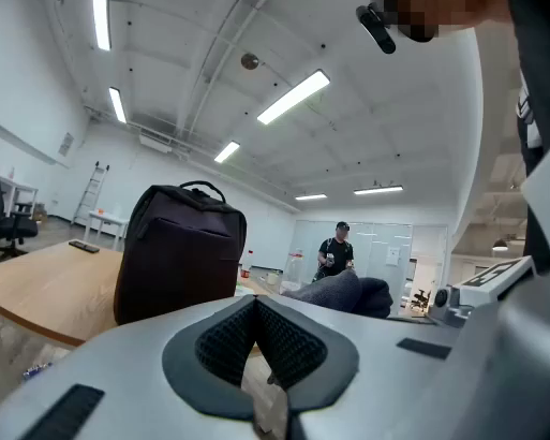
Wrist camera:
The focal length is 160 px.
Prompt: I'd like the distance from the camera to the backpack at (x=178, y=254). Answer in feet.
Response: 1.0

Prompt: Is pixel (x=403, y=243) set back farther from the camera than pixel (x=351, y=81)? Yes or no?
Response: yes

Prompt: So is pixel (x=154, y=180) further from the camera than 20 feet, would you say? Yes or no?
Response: no

